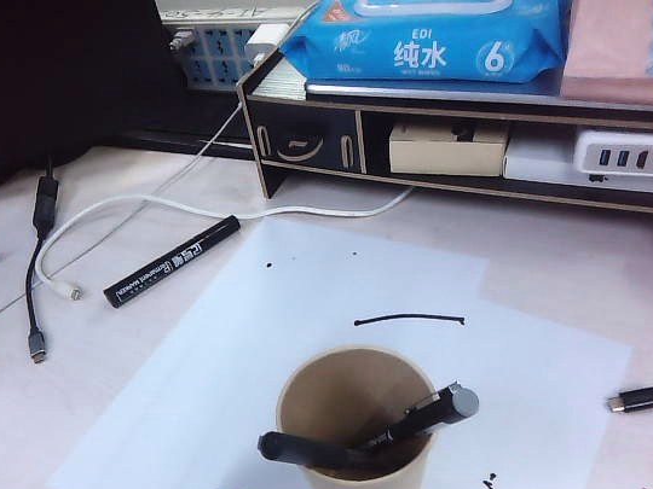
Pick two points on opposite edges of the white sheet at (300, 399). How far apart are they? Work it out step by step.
Real span ≈ 32.6 cm
Opposite edges: (116, 399), (604, 399)
Apparent span = 604 − 116 = 488 px
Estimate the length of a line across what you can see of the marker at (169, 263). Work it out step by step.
Real span ≈ 13.8 cm
Opposite edges: (109, 300), (238, 222)
Apparent span = √((238 − 109)² + (300 − 222)²) = 151 px
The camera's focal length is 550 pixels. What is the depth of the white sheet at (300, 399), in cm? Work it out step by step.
Depth = focal length × real span ÷ apparent span = 550 × 32.6 ÷ 488 = 36.7 cm
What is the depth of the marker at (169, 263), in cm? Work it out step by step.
Depth = focal length × real span ÷ apparent span = 550 × 13.8 ÷ 151 = 50.3 cm
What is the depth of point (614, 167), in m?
0.384
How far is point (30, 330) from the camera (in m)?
0.465
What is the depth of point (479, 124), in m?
0.439
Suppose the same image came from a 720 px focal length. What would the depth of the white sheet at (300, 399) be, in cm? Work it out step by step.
Depth = focal length × real span ÷ apparent span = 720 × 32.6 ÷ 488 = 48.1 cm
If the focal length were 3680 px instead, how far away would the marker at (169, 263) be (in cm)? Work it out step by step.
Depth = focal length × real span ÷ apparent span = 3680 × 13.8 ÷ 151 = 336.3 cm
